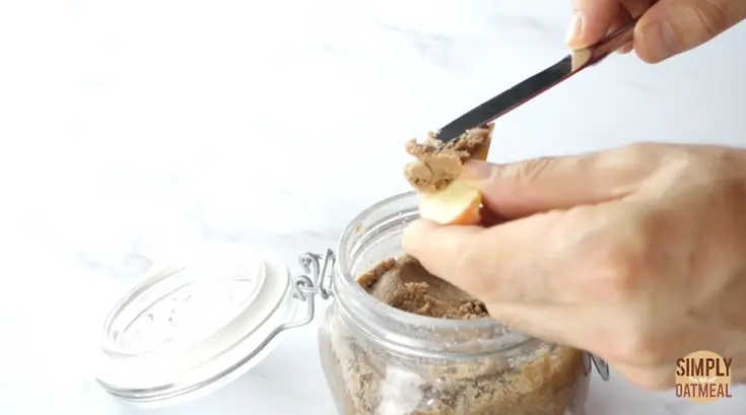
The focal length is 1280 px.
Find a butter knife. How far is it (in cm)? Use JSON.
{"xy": [537, 84], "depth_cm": 51.9}
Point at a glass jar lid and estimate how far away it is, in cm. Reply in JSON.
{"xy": [202, 324], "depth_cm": 61.4}
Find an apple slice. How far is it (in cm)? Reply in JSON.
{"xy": [452, 205], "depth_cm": 49.4}
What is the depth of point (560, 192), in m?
0.467
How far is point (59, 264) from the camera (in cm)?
69.7
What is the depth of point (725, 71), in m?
0.771
